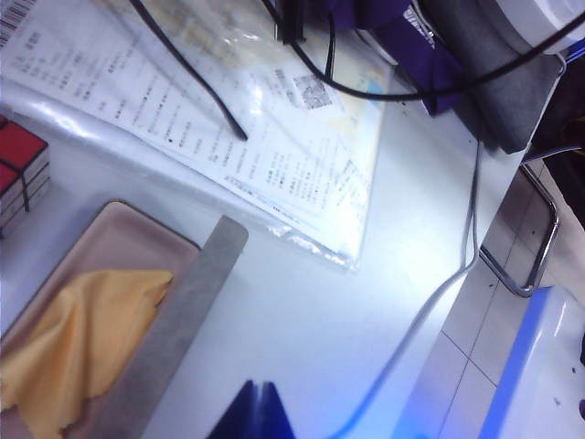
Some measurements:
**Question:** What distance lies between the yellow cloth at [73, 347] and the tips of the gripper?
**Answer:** about 0.166m

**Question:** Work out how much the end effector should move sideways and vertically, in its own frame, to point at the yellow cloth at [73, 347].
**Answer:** 0.110m left / 0.084m down

